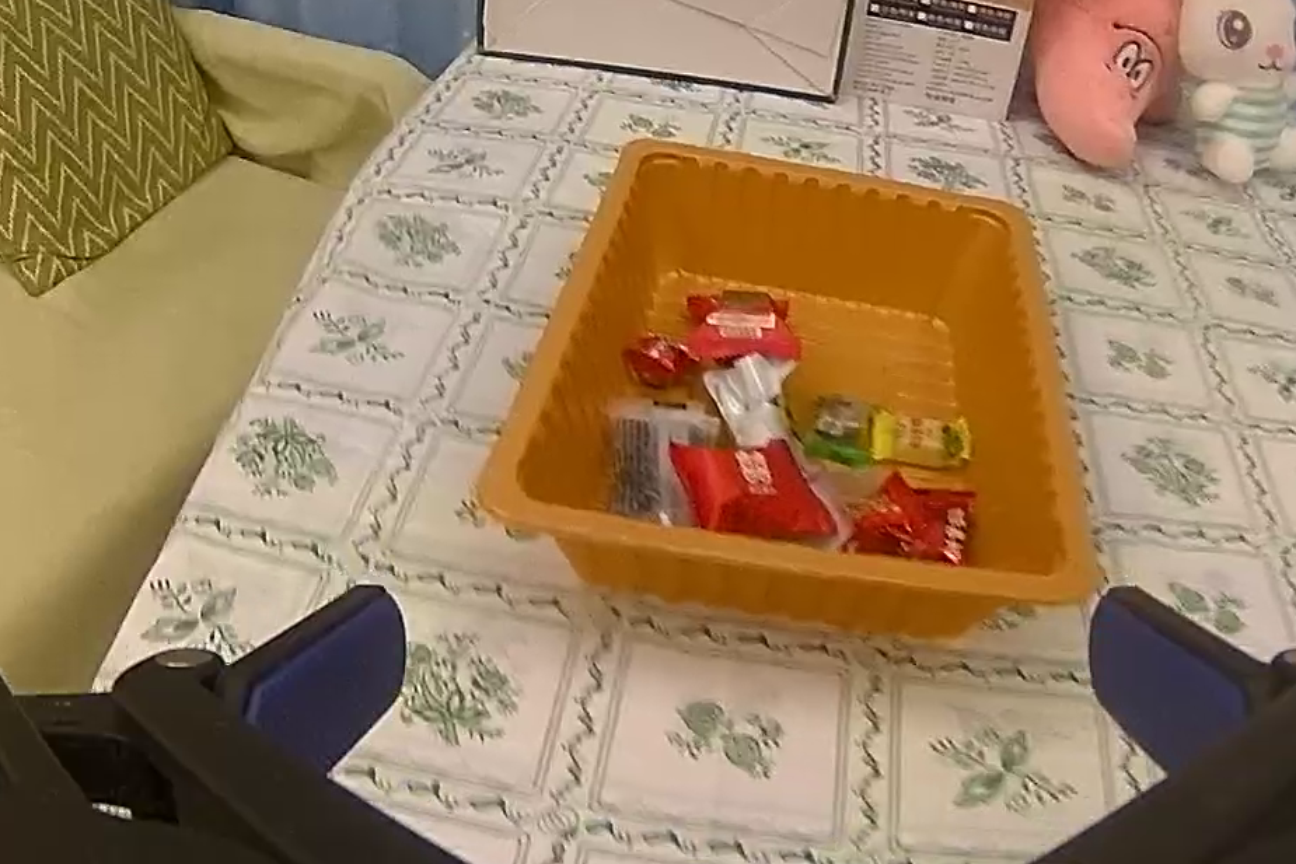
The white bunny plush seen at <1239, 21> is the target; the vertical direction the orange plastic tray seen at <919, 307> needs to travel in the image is up.
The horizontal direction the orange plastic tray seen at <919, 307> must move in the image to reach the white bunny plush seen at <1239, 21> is right.
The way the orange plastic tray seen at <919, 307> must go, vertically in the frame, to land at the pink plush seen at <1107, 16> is up.
